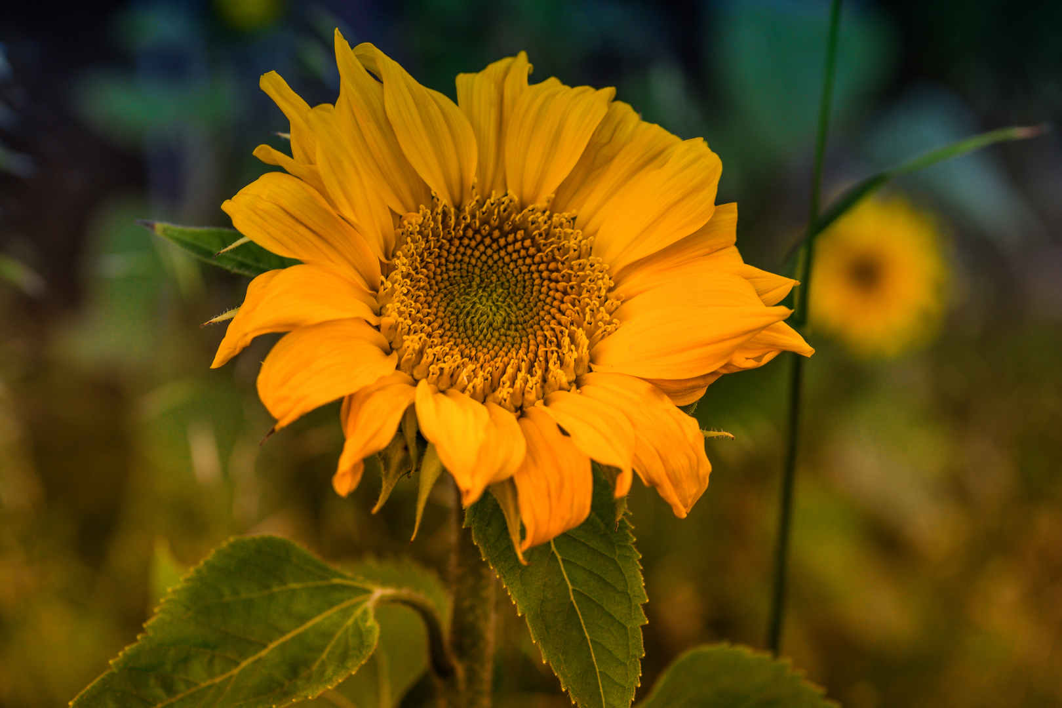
What width must the gripper clear to close on the yellow petal at (684, 328)? Tell me briefly.
Answer:
Somewhere near 2.0 cm.
What width must the gripper clear to close on the golden pollen florets? Tell me briefly.
Answer:
Somewhere near 5.0 cm.
what length is the yellow petal at (684, 328)
Answer in a sentence.
Answer:
That's around 4.3 cm.
Estimate, in the real 3D scene, the distance from the golden pollen florets at (496, 299) to the blurred leaf at (911, 168). Tell me briefly.
Answer:
About 10.7 cm.
Let me know the depth of the blurred leaf at (911, 168). Tell me briefly.
Answer:
Close to 23.0 cm.
Depth check: which is nearer the camera, the yellow petal at (684, 328) or the golden pollen florets? Answer in a sentence.
Answer:
The yellow petal is closer.
